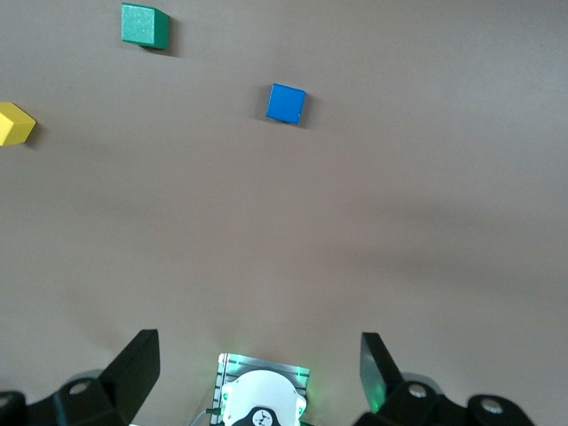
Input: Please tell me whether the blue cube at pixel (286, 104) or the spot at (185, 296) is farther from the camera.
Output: The spot at (185, 296).
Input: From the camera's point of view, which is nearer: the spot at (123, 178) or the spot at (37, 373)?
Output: The spot at (123, 178).
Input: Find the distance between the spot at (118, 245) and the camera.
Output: 0.662 m.
